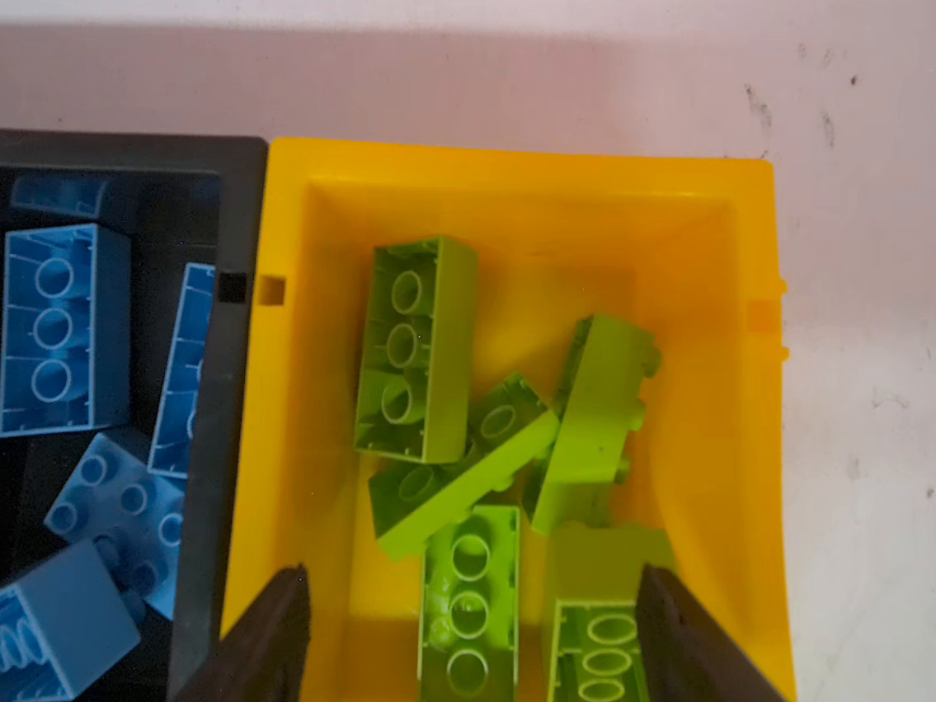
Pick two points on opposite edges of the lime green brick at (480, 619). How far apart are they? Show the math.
Physical span ≈ 3.1 cm
Edge pixels: (420, 618), (517, 620)
Span in the image = sqrt((517 - 420)^2 + (620 - 618)^2) = 97 px
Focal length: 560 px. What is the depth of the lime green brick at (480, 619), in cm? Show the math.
Depth = focal length * physical span / span in the image = 560 * 3.1 / 97 = 17.9 cm
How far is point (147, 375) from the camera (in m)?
0.205
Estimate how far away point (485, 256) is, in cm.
19.4
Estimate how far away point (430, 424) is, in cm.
16.6
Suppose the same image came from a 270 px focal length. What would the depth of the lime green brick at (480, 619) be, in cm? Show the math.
Depth = focal length * physical span / span in the image = 270 * 3.1 / 97 = 8.6 cm
